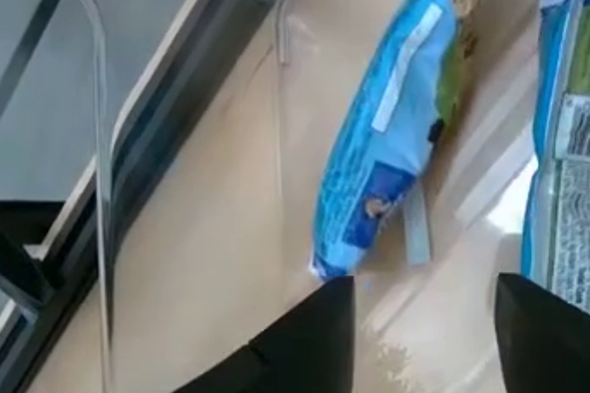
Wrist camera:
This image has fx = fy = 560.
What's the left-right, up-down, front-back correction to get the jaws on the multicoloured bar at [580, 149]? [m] You'd move 0.046 meters to the right, 0.017 meters up and 0.057 meters forward.
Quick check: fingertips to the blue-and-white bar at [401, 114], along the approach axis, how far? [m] 0.092 meters or so.
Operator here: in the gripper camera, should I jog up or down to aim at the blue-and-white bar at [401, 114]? Move the hand up.
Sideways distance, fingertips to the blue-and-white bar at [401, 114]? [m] 0.003 meters to the left or so.
